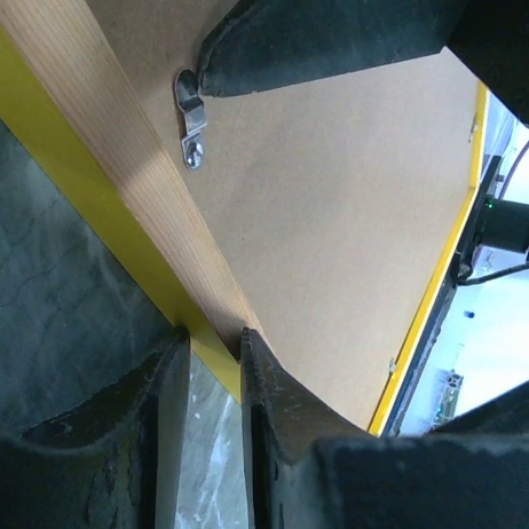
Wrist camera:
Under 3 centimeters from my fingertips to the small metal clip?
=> No.
